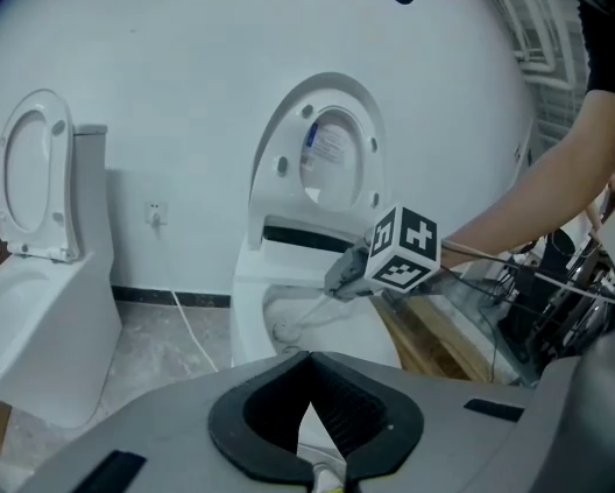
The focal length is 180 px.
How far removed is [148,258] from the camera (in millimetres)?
552

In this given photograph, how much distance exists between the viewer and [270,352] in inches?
10.63

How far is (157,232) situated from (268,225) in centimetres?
45.0

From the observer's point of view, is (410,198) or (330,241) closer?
(330,241)

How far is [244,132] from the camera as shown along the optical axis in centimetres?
49.5

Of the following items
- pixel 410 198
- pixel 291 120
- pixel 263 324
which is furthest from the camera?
pixel 410 198

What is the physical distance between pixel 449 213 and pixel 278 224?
1.17m

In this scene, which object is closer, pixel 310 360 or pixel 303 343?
pixel 310 360

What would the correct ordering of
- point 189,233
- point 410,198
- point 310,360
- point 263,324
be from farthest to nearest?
point 410,198 > point 189,233 > point 263,324 > point 310,360

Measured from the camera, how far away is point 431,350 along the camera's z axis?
75.4 cm

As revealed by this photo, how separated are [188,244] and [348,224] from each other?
0.58m

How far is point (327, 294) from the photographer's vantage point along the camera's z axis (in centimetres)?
32.3

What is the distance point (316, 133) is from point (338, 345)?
0.65 meters

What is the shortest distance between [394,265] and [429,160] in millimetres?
900

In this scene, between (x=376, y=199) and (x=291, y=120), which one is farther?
(x=376, y=199)

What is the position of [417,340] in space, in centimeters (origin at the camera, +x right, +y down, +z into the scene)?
(64.3, 53.2, 83.5)

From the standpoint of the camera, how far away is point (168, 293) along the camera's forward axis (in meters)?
0.64

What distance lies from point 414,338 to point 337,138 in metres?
1.06

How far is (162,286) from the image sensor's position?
2.044 ft

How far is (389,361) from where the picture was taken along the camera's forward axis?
33.4cm

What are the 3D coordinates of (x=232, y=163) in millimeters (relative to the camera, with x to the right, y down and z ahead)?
(-243, -275, 530)

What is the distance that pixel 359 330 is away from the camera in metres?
0.45

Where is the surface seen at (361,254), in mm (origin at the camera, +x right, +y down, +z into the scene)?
(92, 13, 293)
